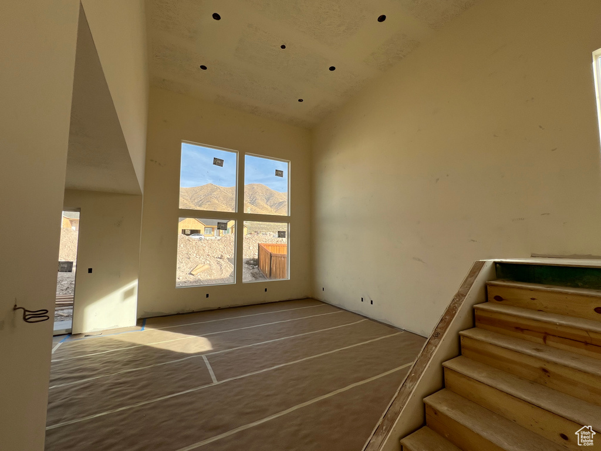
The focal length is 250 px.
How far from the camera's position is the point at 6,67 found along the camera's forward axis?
23.1 inches

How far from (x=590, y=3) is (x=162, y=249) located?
6697mm

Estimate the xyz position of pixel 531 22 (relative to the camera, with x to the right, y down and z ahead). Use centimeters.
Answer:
(264, -232, 288)

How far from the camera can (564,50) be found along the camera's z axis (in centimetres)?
265

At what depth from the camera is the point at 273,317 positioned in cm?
491

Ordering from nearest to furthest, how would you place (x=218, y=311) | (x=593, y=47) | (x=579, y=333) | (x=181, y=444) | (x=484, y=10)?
(x=579, y=333), (x=181, y=444), (x=593, y=47), (x=484, y=10), (x=218, y=311)

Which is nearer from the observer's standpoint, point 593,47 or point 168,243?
point 593,47

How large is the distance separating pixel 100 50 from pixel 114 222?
3805 millimetres

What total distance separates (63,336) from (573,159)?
7.02 meters

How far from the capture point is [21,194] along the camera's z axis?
2.14ft

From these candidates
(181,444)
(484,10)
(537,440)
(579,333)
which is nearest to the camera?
(537,440)

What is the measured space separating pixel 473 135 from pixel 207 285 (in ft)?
17.8

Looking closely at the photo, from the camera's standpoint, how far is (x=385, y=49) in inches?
166

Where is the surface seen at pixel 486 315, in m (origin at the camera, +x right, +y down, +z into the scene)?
(1.39, 0.67, 1.89)

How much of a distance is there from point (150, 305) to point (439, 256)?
5.19 meters

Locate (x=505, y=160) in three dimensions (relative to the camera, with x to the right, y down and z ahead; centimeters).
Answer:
(250, -80, 309)

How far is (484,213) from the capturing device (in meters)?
3.26

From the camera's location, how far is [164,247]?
5.05m

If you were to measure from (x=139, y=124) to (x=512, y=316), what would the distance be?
14.6 feet

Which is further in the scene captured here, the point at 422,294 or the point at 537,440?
the point at 422,294

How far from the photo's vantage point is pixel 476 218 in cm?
334

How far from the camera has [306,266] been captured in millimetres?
6730

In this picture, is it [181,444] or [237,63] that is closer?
[181,444]
